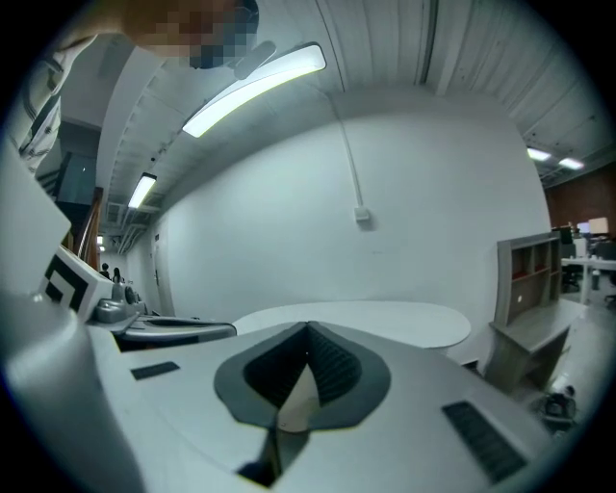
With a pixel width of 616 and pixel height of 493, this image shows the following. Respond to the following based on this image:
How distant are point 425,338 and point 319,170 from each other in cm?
115.6

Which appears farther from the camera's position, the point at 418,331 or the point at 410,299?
the point at 410,299

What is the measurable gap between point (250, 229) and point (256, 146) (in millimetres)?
842

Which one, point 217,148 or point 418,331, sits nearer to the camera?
point 418,331

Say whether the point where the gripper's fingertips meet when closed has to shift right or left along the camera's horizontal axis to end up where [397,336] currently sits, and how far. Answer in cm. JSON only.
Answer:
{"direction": "right", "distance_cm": 34.8}

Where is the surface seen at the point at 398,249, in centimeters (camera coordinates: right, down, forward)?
(56.8, 1.3, 83.8)

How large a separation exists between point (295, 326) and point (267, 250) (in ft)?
3.640

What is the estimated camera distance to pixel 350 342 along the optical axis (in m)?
0.071

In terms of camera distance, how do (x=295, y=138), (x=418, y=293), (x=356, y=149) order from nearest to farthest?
(x=418, y=293) < (x=356, y=149) < (x=295, y=138)

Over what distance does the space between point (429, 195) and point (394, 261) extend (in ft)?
1.647

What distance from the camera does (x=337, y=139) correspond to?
3.166 feet

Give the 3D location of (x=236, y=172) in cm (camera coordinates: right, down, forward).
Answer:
(-74.9, -76.7, 129.4)

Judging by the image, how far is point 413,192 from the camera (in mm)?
799

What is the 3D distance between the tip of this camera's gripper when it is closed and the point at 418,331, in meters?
0.622

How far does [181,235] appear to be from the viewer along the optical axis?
5.478 ft

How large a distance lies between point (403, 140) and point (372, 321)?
121.4 centimetres

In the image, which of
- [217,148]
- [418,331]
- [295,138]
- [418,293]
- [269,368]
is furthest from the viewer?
[217,148]

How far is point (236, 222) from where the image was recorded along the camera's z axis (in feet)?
4.183

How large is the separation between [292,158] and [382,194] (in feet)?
2.524

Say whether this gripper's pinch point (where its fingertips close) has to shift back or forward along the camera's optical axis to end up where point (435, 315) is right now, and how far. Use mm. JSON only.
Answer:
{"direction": "forward", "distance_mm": 413}

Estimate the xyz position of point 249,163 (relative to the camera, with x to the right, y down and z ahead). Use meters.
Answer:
(-0.583, -0.825, 1.238)

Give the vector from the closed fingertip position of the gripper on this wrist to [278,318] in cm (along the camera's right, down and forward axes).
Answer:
(-17.5, 36.2, 68.9)

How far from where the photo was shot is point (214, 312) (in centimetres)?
140.8

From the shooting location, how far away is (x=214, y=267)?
139.1 cm

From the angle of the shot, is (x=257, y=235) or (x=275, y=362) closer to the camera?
(x=275, y=362)

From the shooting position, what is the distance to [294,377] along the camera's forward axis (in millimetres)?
79

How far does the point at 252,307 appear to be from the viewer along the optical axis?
3.972 feet
